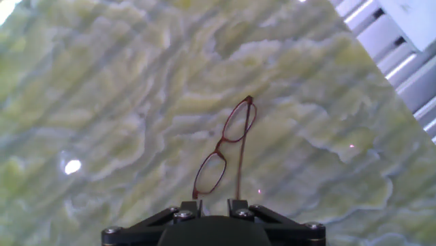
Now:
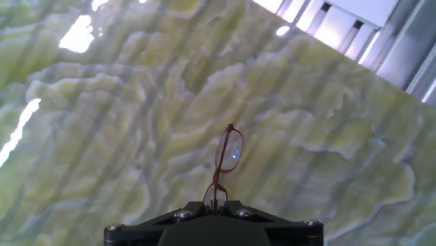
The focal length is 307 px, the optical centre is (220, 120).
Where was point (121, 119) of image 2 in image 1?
[135, 60]
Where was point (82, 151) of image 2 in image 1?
[82, 81]
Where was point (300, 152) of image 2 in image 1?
[304, 144]
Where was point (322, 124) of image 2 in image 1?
[333, 125]
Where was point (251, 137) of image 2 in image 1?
[263, 117]
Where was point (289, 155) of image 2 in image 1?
[293, 144]
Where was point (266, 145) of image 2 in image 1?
[275, 129]
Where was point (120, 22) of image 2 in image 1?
out of view
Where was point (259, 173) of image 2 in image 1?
[260, 154]
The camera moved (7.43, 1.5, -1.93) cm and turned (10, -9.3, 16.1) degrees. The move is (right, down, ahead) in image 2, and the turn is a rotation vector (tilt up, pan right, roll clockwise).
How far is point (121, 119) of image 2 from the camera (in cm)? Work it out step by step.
Same point in image 1: (135, 60)
Lens distortion: small
Without the rotation = (135, 60) rotated by (-10, 9.3, -16.1) degrees = (182, 133)
Parallax in x = 182 − 121 = 61 px
Pixels from centre = 182 − 220 = -38 px
Depth = (focal length × move right − pixels from centre × move ahead) ÷ parallax = (307 × 7.43 − (-38) × (-1.93)) ÷ 61 = (2281.01 − 73.34) ÷ 61 = 2207.67 ÷ 61 = 36.2 cm
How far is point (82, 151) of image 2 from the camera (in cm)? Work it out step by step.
Same point in image 1: (82, 81)
Lens distortion: small
Without the rotation = (82, 81) rotated by (-10, 9.3, -16.1) degrees = (140, 166)
Parallax in x = 140 − 82 = 58 px
Pixels from centre = 140 − 220 = -80 px
Depth = (focal length × move right − pixels from centre × move ahead) ÷ parallax = (307 × 7.43 − (-80) × (-1.93)) ÷ 58 = (2281.01 − 154.4) ÷ 58 = 2126.61 ÷ 58 = 36.7 cm
